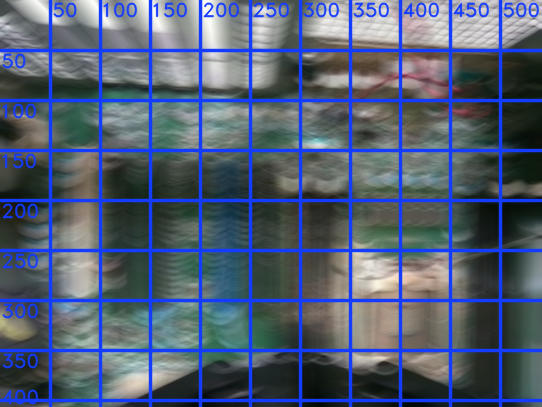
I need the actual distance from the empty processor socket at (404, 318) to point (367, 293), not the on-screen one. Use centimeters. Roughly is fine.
3
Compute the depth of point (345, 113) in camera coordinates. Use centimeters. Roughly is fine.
20
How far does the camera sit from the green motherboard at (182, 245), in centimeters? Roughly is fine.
21
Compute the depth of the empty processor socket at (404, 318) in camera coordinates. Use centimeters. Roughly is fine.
22
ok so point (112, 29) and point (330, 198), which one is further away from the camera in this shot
point (330, 198)
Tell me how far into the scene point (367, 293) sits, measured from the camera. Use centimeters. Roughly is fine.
22
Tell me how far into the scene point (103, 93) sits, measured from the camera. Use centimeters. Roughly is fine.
20
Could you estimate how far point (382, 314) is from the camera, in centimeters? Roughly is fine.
22
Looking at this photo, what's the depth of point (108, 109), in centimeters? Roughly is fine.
20
